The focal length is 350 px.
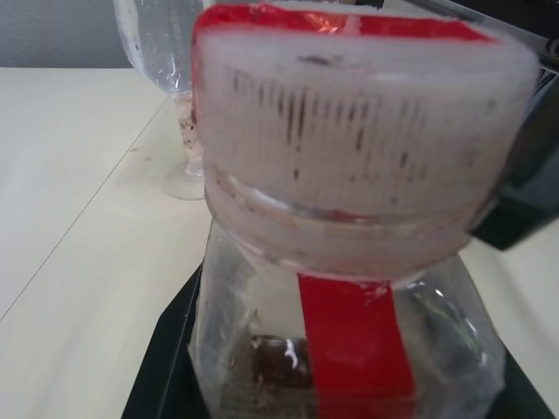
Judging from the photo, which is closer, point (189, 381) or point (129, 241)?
point (189, 381)

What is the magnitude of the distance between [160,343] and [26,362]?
18.3 cm

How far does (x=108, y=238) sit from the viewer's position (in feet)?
0.871

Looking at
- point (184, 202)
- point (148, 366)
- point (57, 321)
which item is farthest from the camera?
point (184, 202)

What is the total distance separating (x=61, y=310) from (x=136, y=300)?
1.86 inches

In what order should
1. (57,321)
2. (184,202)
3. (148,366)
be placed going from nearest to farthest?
(148,366) → (57,321) → (184,202)

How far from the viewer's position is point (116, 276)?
0.774 feet

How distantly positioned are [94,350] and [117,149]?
9.45 inches

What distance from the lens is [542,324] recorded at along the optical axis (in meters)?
0.211

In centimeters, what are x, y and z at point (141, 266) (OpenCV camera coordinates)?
(-9.8, 3.9, 24.2)

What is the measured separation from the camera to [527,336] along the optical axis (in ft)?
0.672

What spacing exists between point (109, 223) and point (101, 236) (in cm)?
1.5

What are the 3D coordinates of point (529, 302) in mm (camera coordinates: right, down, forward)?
(166, 60, 223)

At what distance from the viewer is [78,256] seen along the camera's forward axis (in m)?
0.251

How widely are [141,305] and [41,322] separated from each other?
6.1 centimetres

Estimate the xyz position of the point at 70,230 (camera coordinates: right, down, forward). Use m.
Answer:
(-0.168, 0.015, 0.273)

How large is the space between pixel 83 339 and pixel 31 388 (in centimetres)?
3.2

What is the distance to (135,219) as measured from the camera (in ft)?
0.925

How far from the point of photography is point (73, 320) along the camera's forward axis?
209mm

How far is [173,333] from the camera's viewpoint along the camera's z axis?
0.065 m

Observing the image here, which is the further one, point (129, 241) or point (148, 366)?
point (129, 241)

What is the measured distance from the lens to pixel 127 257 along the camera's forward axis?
0.249 metres
